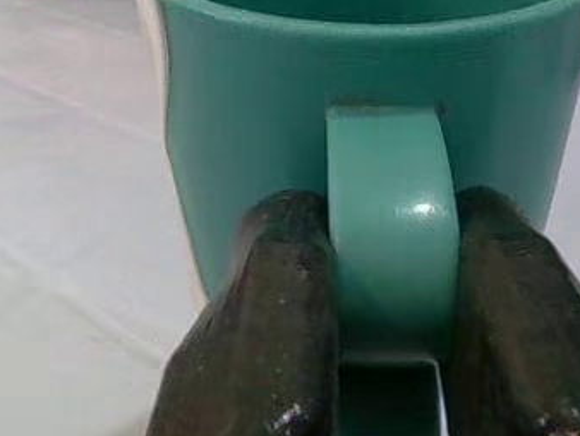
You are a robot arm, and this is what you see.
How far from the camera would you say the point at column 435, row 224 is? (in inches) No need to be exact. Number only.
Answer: 3
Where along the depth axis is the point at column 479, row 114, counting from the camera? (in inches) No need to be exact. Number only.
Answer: 4
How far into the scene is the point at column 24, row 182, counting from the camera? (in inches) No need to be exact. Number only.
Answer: 13
